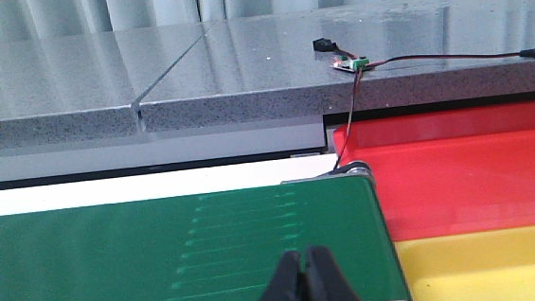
<question>Up or down from the gripper's aim in the wrist cam: how far to the yellow tray at (512, 299)?</question>
<answer>145 millimetres down</answer>
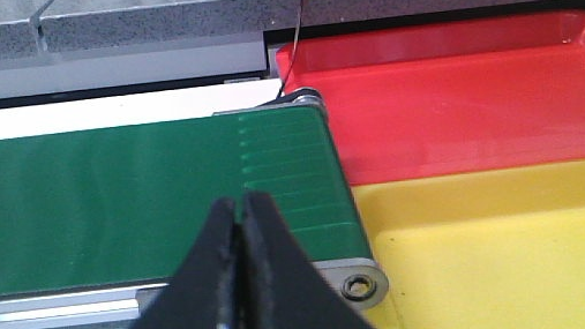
<question>Up or down from the gripper's aim in the wrist cam: how far to the yellow tray at (494, 256)?</question>
<answer>145 millimetres down</answer>
